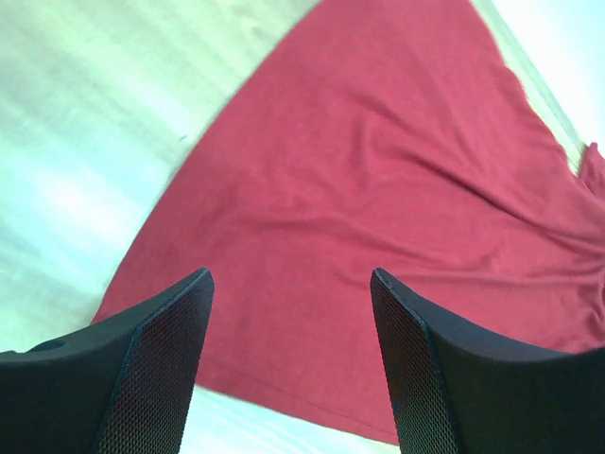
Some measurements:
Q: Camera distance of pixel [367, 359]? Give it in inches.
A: 11.4 inches.
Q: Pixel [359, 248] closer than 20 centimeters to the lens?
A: No.
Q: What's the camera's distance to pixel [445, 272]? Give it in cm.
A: Depth: 33.8 centimeters.
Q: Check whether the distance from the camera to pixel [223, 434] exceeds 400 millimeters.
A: No.
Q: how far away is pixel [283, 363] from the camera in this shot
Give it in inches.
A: Approximately 10.0 inches.
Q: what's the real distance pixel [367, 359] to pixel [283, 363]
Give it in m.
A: Estimated: 0.074 meters.
